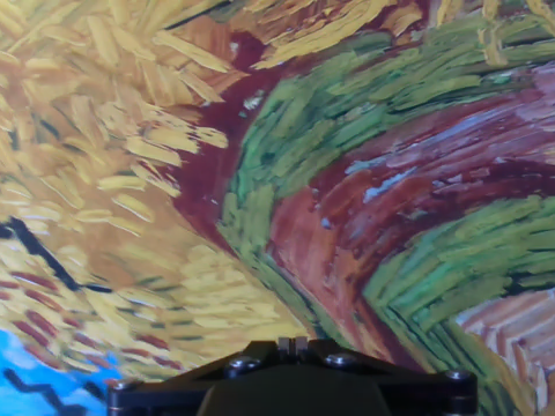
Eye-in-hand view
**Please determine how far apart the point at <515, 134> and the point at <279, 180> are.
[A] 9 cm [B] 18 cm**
[B]

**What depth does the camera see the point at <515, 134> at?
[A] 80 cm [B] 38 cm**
[B]

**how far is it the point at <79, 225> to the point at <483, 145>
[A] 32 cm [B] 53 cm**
[A]

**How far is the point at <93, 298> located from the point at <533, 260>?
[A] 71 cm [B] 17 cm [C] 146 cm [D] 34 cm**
[D]

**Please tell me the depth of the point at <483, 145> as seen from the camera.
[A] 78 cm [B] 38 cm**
[B]

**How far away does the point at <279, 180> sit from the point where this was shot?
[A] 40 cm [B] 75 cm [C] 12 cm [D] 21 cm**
[A]

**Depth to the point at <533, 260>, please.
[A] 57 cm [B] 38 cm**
[B]

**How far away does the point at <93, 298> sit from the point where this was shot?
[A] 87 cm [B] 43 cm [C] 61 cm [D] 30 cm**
[B]

